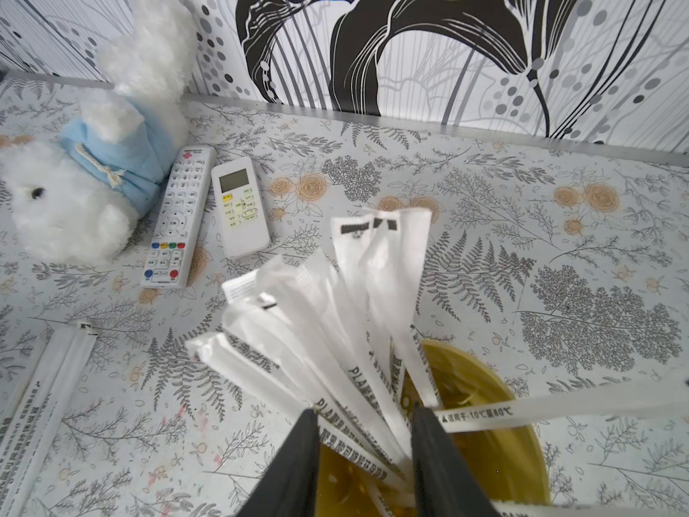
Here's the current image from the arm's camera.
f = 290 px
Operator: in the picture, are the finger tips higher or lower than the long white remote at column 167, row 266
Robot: Lower
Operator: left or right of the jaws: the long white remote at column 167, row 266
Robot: Left
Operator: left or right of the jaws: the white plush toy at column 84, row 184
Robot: Left
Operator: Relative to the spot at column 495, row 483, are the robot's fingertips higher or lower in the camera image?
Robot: Higher
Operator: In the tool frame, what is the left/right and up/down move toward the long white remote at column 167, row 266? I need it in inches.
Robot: 9.0 in left, 2.6 in down
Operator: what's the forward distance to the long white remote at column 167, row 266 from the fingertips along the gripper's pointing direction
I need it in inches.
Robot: 9.0 in
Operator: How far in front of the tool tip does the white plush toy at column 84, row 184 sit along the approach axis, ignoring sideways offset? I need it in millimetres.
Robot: 230 mm
